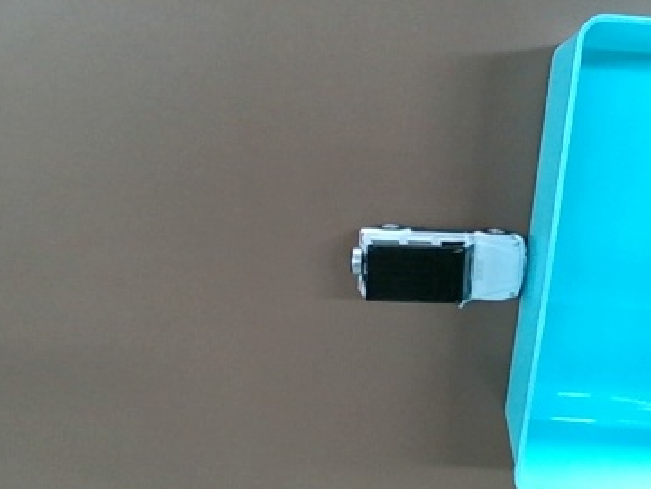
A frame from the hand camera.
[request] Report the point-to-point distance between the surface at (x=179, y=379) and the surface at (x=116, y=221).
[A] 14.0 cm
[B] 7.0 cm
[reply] [A]
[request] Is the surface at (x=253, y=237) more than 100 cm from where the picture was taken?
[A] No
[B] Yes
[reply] [A]
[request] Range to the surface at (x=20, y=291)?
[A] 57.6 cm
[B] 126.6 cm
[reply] [A]
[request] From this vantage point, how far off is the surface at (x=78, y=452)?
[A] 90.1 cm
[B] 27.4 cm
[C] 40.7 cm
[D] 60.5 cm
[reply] [D]
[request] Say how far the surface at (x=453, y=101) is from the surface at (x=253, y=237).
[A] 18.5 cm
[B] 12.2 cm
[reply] [A]
